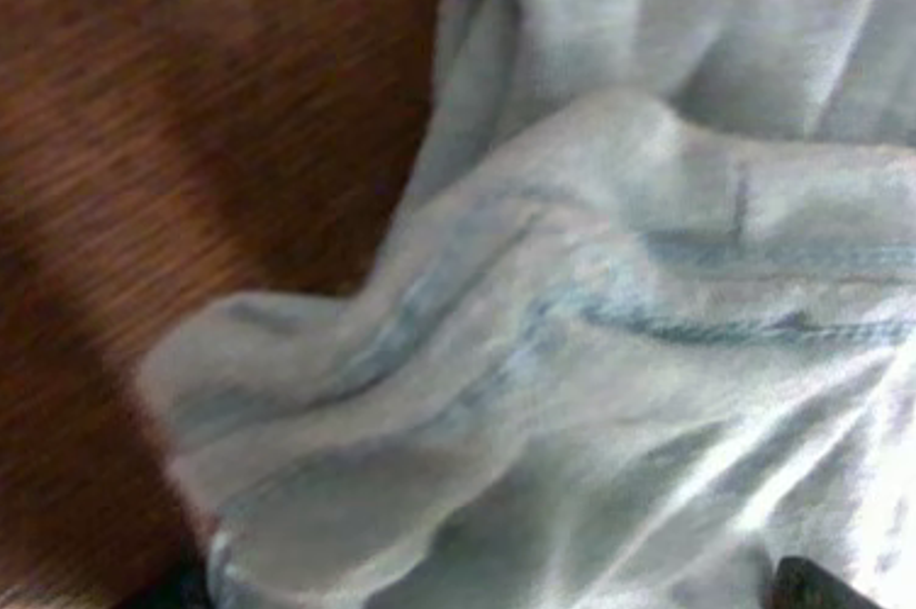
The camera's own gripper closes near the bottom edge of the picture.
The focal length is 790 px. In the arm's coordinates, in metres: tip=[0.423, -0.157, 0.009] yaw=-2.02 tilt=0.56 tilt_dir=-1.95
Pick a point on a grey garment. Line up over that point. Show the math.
Grey garment: at (712, 347)
Where the gripper would land: (486, 603)
Error right in the image ~ 0.028 m
Error up in the image ~ 0.030 m
Image right, in the arm's axes = (cos(yaw), sin(yaw)) = (cos(-2.02), sin(-2.02)) = (-0.434, -0.901)
Image up, in the arm's axes = (-sin(yaw), cos(yaw)) = (0.901, -0.434)
Move = error right * image right + error up * image up = 0.028 * (-0.434, -0.901) + 0.030 * (0.901, -0.434) = (0.015, -0.038) m
New position = tip + move = (0.423, -0.157) + (0.015, -0.038) = (0.438, -0.195) m
Length of the move = sqrt(0.015**2 + (-0.038)**2) = 0.041 m
Lined up before moving (within 0.02 m)? 0.041 >= 0.02, so no
